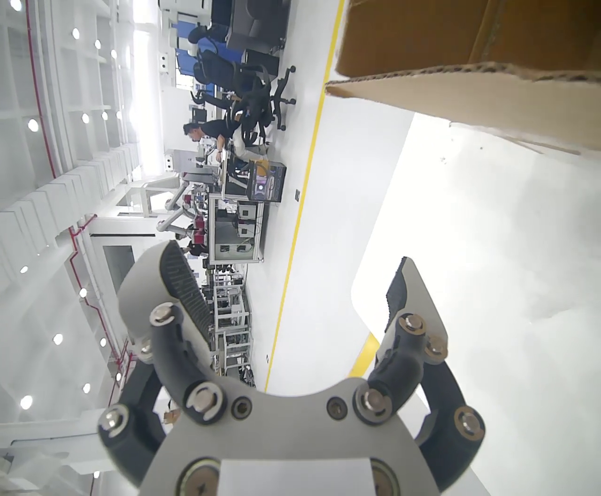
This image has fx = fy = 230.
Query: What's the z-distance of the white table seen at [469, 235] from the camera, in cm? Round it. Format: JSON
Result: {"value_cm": 31}
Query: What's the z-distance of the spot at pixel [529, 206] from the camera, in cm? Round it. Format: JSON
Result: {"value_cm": 24}
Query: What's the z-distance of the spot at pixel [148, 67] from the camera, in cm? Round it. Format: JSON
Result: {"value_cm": 657}
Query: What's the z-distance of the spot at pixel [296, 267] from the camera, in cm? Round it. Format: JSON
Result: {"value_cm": 252}
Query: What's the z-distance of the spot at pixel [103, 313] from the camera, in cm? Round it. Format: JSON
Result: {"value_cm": 767}
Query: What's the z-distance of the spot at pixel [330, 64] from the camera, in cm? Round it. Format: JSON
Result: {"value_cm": 178}
